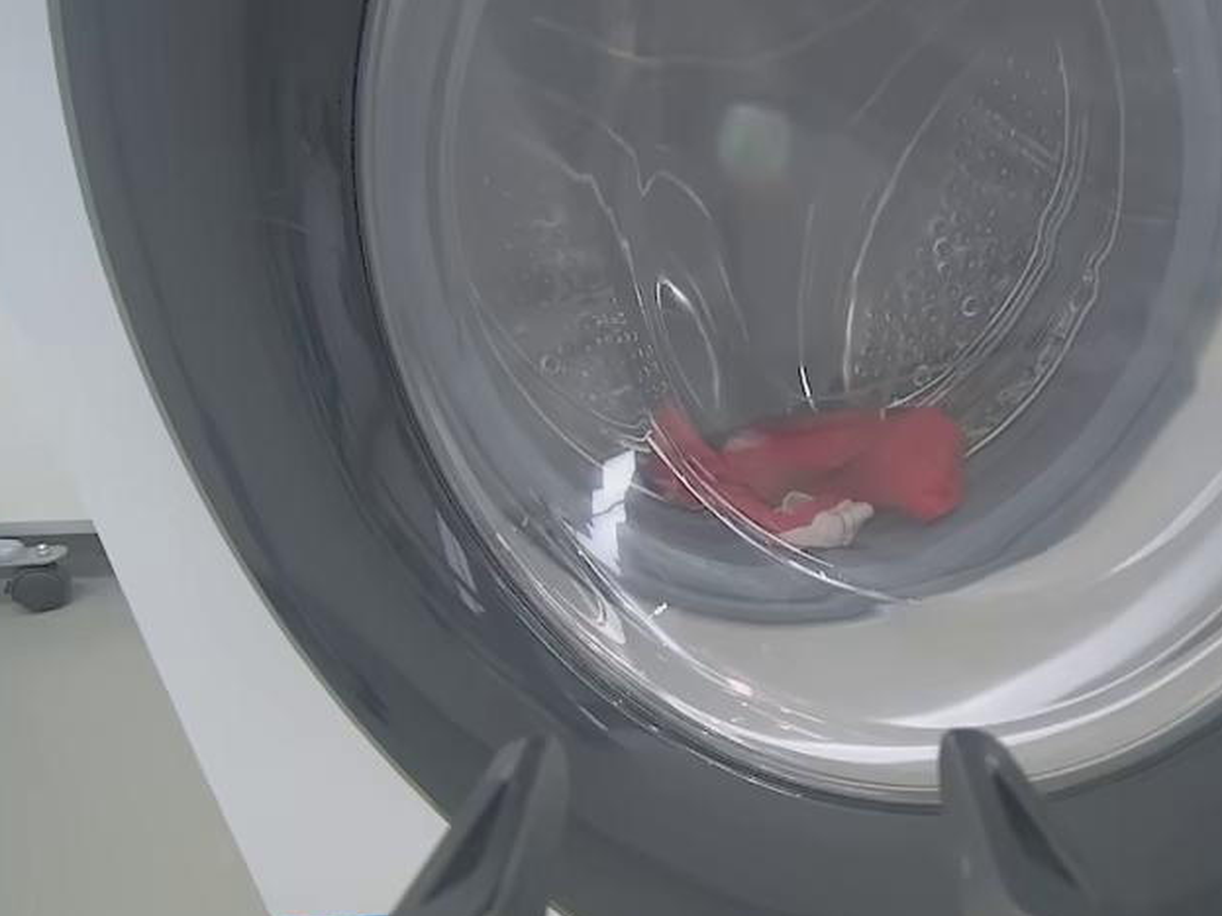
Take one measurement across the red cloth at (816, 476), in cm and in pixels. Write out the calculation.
True span ≈ 14.4 cm
Edge pixels: (644, 478), (962, 475)
Apparent span = √((962 - 644)² + (478 - 475)²) = 318 px
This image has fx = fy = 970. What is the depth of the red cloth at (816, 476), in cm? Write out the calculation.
Distance = focal length · true span / apparent span = 970 · 14.4 / 318 = 43.9 cm
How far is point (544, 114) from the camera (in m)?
0.343
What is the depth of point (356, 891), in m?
0.469
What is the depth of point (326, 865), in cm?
46.0
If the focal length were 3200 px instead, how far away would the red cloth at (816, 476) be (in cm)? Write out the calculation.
Distance = focal length · true span / apparent span = 3200 · 14.4 / 318 = 144.9 cm
